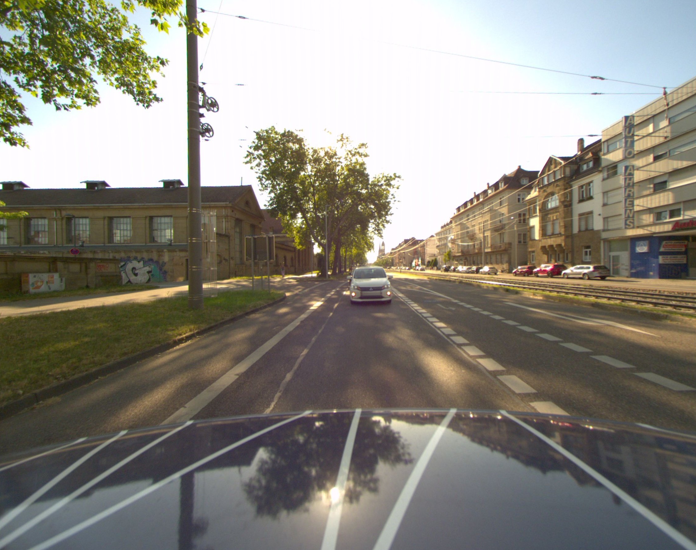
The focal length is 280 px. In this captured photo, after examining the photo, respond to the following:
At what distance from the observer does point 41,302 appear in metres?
11.2

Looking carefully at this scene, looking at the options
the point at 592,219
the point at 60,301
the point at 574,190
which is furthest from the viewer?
the point at 574,190

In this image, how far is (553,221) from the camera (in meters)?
36.4

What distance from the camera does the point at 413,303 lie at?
1176 cm

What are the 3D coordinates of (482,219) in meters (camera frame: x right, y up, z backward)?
(28.93, 11.72, -58.42)

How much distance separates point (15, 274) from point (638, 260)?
44.0 m

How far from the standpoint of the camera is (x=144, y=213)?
100 feet

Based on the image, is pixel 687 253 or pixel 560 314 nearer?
pixel 560 314

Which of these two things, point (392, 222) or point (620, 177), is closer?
point (620, 177)

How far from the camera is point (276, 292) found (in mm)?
15949

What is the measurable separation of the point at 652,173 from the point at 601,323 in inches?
1154

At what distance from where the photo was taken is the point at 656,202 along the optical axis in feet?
78.3

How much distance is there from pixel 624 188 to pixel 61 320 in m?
41.9

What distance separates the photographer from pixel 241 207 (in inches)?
1288

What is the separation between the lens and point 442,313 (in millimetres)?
9162

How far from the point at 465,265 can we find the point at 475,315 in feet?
225

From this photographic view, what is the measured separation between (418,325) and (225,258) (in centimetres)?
2624

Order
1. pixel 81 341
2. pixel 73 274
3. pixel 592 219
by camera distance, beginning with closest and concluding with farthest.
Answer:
pixel 81 341, pixel 73 274, pixel 592 219

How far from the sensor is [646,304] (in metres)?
10.3

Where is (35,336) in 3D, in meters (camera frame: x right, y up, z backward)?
(-6.69, -1.32, -6.35)

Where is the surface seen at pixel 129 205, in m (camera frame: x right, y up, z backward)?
(-22.67, 7.24, -30.13)

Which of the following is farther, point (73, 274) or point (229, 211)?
point (229, 211)

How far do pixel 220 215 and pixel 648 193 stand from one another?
136 feet
